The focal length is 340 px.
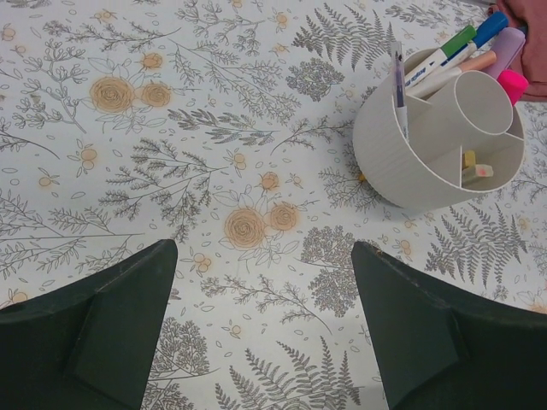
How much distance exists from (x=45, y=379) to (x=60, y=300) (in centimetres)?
2.1

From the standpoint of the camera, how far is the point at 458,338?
6.9cm

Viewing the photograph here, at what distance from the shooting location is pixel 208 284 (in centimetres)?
30.1

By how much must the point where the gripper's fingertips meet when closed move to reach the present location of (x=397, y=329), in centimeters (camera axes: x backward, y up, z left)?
(4.8, -1.9, -4.1)

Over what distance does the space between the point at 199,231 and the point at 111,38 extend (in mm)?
218

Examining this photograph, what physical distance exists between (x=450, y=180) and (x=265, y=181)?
171 mm

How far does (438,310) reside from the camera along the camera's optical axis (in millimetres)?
77

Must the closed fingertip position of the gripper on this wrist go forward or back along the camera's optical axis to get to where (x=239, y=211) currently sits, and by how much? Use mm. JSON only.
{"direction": "forward", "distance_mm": 177}

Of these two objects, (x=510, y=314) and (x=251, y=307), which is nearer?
(x=510, y=314)

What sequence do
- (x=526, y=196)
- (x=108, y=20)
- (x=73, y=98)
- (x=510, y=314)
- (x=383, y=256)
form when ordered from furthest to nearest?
(x=526, y=196) → (x=108, y=20) → (x=73, y=98) → (x=383, y=256) → (x=510, y=314)

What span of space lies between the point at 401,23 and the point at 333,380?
455 mm

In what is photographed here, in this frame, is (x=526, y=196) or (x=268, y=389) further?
(x=526, y=196)

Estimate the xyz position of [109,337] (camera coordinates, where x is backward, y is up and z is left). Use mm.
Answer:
(-90, -35, 42)

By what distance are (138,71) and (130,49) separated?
27 mm

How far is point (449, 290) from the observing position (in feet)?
0.295

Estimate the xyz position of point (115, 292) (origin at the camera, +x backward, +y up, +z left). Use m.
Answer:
(-0.093, -0.023, 0.042)

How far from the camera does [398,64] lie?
272 millimetres

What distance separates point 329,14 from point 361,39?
0.173 feet

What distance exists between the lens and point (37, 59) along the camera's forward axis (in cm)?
31.2

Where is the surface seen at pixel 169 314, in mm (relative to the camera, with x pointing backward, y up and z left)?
(-286, -91, 83)

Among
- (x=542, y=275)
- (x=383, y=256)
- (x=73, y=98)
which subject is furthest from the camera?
(x=542, y=275)

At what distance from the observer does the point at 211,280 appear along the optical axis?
0.993ft

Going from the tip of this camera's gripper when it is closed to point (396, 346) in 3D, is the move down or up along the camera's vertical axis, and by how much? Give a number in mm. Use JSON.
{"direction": "down", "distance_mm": 25}

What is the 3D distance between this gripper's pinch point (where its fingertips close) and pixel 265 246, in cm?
17.6

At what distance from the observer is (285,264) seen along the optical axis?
0.325m

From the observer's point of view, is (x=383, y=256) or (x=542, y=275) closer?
(x=383, y=256)

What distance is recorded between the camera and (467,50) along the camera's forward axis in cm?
31.1
